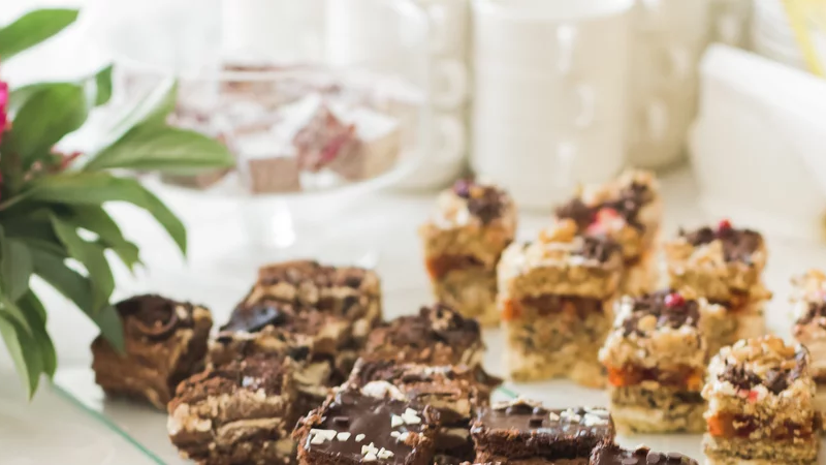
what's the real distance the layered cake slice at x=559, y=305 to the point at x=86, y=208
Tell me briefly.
That's roughly 22.9 cm.
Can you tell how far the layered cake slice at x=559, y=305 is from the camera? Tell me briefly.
Roughly 114.5 cm from the viewpoint.
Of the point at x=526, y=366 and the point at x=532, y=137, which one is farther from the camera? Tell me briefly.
The point at x=532, y=137 is the farther one.
